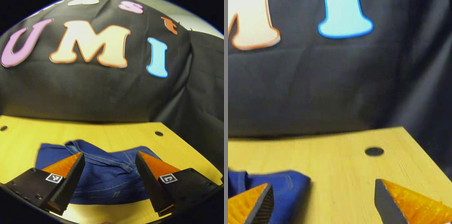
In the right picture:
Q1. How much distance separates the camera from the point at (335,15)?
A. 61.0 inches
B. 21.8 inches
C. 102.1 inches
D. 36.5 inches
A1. B

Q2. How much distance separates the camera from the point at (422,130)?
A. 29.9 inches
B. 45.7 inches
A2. A

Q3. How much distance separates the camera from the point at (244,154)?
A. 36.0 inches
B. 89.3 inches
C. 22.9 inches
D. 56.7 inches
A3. C

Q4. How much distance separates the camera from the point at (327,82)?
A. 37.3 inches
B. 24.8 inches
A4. B

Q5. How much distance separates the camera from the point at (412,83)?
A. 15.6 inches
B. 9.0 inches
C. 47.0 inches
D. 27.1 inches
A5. D

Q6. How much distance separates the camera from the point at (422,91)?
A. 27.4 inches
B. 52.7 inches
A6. A

